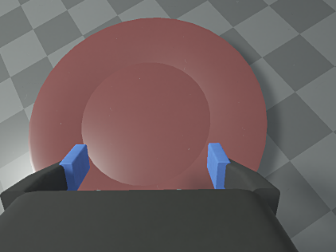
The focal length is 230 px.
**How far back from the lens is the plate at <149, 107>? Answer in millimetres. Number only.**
258

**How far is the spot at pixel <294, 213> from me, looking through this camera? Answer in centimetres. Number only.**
21.3

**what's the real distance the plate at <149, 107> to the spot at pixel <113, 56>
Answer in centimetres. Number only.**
8.1

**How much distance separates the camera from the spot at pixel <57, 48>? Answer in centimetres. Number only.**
30.4

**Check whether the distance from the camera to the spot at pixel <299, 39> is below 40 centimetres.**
yes

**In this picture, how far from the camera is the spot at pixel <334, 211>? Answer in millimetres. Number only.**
210

